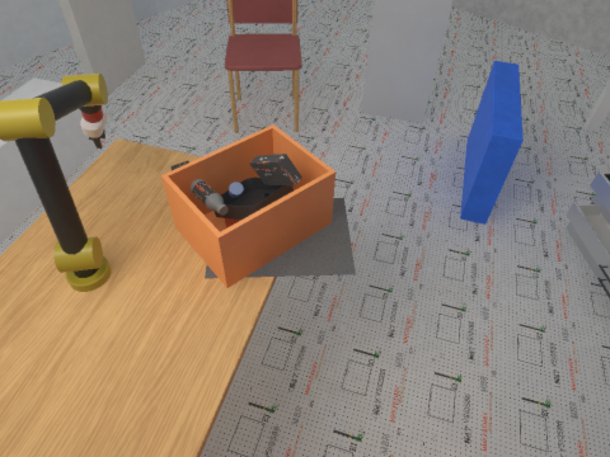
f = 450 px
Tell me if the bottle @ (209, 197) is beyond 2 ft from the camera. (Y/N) Y
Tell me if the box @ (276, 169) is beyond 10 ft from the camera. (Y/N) N
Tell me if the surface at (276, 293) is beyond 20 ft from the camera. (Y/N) N
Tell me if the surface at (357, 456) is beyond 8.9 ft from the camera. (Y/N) N
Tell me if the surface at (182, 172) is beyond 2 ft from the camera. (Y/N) Y
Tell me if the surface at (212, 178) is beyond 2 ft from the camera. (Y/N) Y
